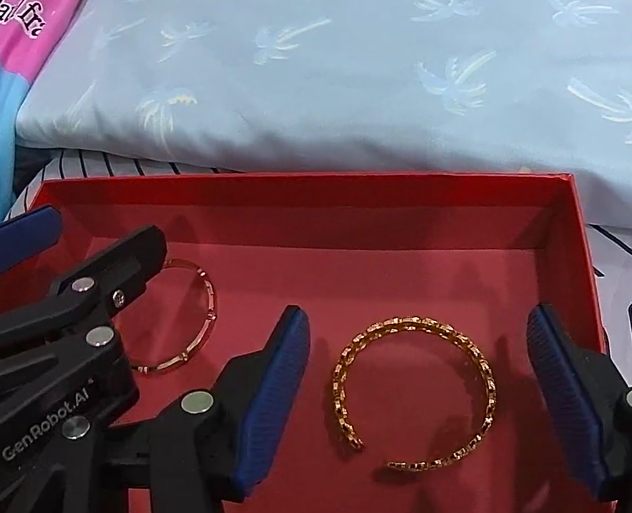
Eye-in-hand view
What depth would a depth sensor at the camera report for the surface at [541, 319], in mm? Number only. 101
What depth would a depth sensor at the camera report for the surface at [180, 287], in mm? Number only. 202
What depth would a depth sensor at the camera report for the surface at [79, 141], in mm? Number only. 252
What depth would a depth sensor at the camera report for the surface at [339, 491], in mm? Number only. 142
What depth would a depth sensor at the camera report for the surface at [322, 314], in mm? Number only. 179
